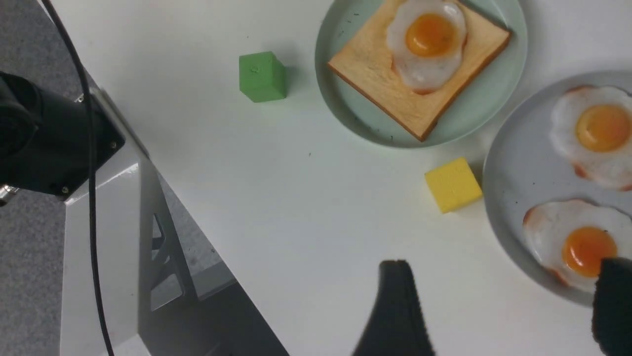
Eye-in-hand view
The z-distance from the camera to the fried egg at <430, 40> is 39 cm.
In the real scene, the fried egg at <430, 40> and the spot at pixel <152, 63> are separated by 31 cm, point to point.
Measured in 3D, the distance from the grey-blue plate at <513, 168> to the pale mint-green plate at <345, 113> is 16 cm.
